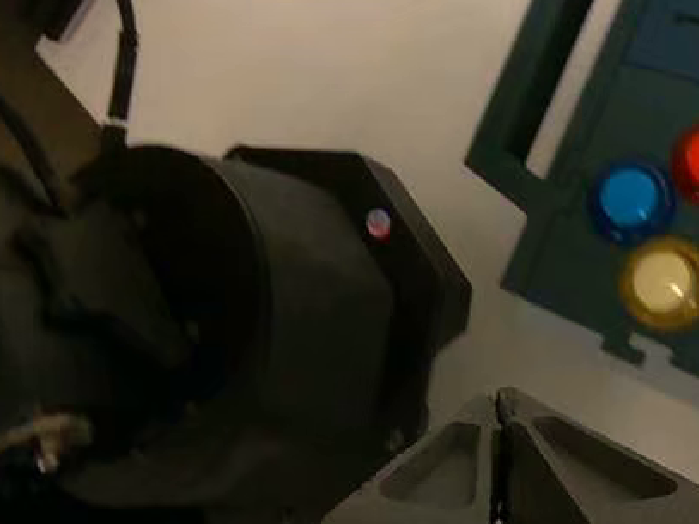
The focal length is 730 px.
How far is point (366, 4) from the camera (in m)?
0.443
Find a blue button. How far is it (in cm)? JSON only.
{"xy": [632, 203], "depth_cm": 26.5}
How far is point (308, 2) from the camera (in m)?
0.463
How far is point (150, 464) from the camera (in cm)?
22.3
